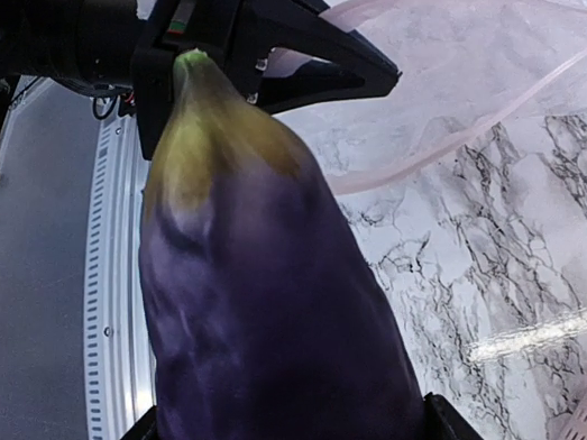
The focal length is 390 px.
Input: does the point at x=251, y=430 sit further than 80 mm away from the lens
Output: no
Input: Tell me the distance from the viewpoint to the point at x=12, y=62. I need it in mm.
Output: 123 mm
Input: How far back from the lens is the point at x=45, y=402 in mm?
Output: 394 mm
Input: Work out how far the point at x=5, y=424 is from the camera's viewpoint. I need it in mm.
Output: 420 mm
